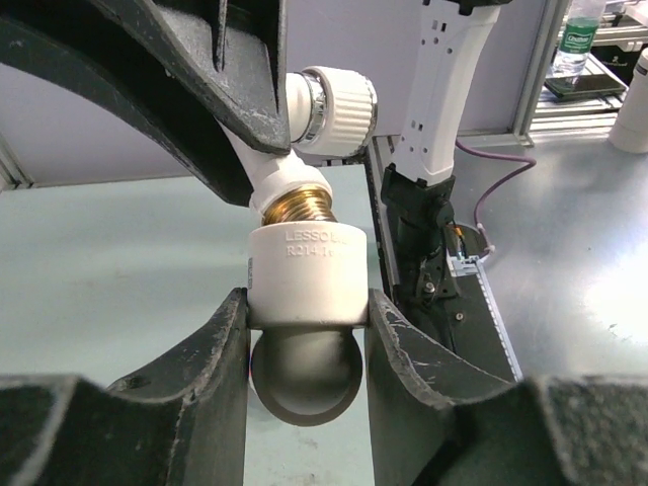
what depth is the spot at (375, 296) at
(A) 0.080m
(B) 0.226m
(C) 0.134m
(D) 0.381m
C
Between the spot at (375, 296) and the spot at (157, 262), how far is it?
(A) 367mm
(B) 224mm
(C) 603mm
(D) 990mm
C
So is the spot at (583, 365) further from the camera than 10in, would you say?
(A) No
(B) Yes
B
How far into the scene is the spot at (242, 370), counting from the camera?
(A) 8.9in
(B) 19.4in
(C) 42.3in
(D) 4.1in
D
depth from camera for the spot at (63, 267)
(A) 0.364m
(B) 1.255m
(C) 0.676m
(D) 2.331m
C
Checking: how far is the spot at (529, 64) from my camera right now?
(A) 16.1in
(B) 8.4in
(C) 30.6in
C
